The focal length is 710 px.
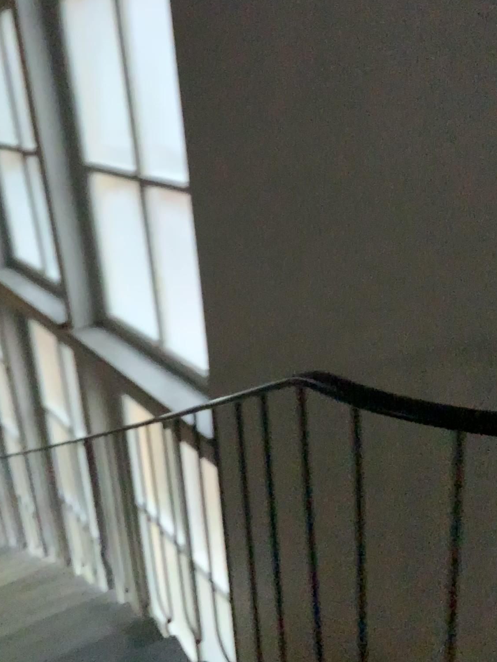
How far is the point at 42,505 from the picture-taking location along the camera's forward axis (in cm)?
491

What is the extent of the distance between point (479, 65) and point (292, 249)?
30.0 inches

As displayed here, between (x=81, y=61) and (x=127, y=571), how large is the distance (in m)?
2.37

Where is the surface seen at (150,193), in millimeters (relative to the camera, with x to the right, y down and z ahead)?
(-434, -611, 3094)

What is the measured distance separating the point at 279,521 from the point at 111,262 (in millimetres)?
1929

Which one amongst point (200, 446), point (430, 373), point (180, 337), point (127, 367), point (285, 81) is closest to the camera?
point (430, 373)

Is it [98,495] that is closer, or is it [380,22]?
[380,22]

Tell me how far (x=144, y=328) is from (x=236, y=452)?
3.97 ft

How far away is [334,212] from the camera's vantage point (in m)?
1.73

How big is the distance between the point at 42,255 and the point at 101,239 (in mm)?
426

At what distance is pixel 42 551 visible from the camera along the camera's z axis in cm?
496

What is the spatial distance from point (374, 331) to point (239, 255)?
1.93 feet

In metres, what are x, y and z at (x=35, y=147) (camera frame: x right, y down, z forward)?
(-1.13, -0.98, 3.69)

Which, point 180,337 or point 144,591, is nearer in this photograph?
point 144,591

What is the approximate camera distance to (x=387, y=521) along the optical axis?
190 cm

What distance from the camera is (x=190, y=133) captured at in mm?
2191

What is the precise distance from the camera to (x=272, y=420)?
2170mm

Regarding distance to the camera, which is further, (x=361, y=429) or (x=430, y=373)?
(x=361, y=429)

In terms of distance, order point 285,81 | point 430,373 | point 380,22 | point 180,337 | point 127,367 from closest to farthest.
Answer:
1. point 380,22
2. point 430,373
3. point 285,81
4. point 180,337
5. point 127,367

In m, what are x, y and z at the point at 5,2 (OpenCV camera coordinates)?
(-1.31, -1.78, 3.70)

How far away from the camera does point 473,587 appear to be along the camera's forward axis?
171 cm

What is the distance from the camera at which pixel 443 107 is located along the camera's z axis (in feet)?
4.50

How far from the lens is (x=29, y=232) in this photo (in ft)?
13.3
